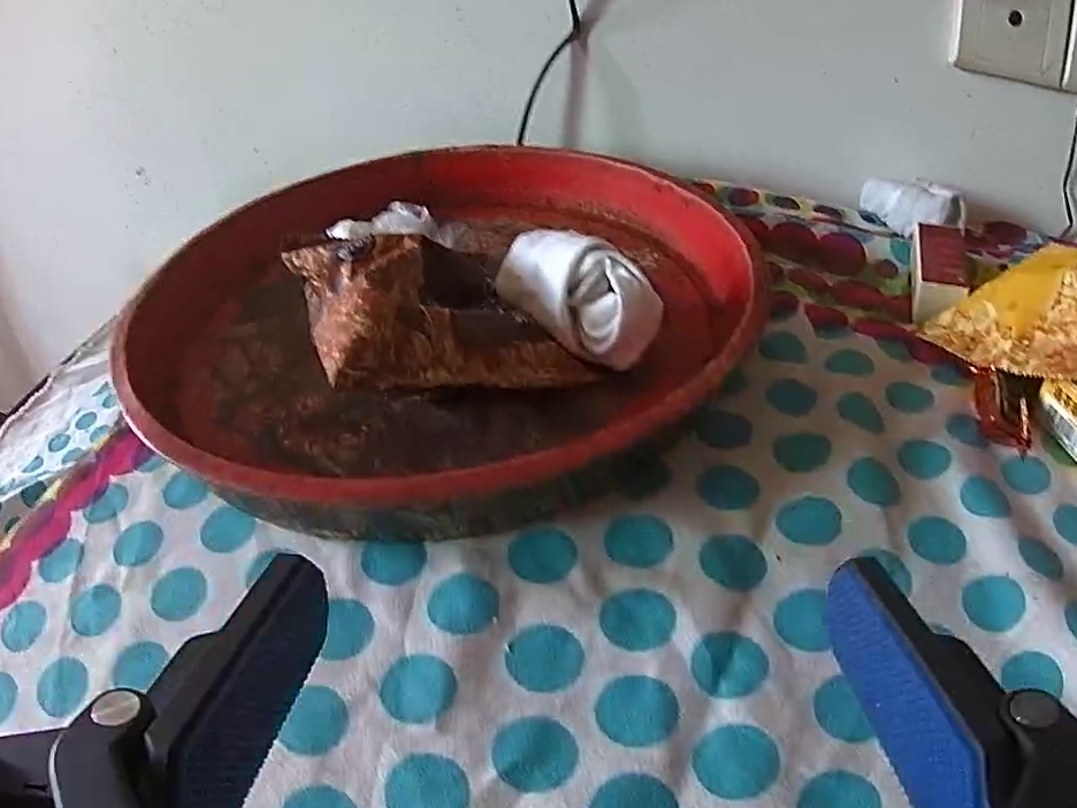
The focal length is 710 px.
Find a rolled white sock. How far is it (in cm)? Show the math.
Location: (580, 297)
Edges: (551, 334), (615, 249)
Apparent span = sqrt((615 - 551)**2 + (334 - 249)**2) = 106 px
Real span ~ 4.6 cm
Distance from the camera = focal length * real span / apparent span = 710 * 4.6 / 106 = 30.8 cm
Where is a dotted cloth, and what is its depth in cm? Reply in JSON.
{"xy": [646, 717], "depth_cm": 18.8}
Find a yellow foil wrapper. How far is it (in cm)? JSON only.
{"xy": [1060, 303], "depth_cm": 27.7}
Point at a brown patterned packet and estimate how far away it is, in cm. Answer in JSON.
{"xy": [403, 321], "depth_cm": 26.4}
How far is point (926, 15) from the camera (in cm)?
38.9
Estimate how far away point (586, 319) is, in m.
0.298
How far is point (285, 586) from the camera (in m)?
0.096
